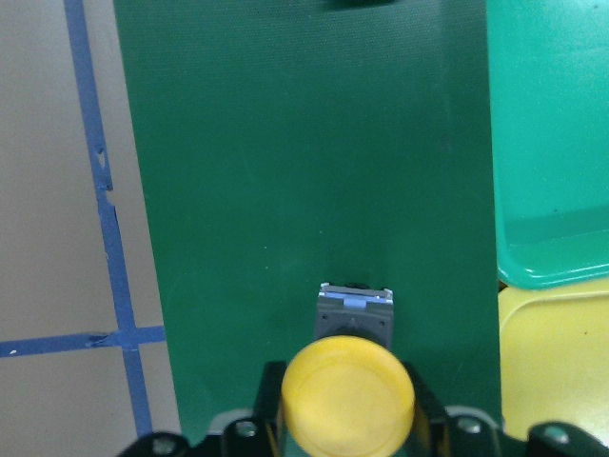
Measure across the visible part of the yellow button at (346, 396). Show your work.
Physical size ≈ 4.0 cm
Edge pixels: (283, 396), (413, 396)
Size in pixels = 413 - 283 = 130 px
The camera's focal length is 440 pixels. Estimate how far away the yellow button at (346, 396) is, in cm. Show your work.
Depth = focal length × physical size / size in pixels = 440 × 4.0 / 130 = 13.5 cm
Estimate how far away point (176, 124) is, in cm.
18.0
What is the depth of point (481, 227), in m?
0.195
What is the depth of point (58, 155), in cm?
24.8
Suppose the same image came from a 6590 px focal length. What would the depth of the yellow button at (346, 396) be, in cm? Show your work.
Depth = focal length × physical size / size in pixels = 6590 × 4.0 / 130 = 202.8 cm
